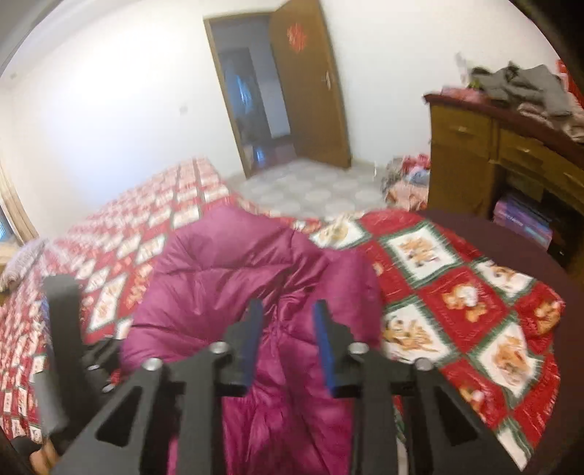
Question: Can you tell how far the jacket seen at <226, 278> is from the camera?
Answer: ~19.0 centimetres

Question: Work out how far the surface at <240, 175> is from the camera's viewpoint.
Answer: ~248.3 centimetres

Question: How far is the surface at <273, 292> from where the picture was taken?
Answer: ~18.0 centimetres

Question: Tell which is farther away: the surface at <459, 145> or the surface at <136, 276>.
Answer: the surface at <459, 145>

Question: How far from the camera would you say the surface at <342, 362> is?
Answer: ~7.3 centimetres

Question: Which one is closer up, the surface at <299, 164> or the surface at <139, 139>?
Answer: the surface at <139, 139>

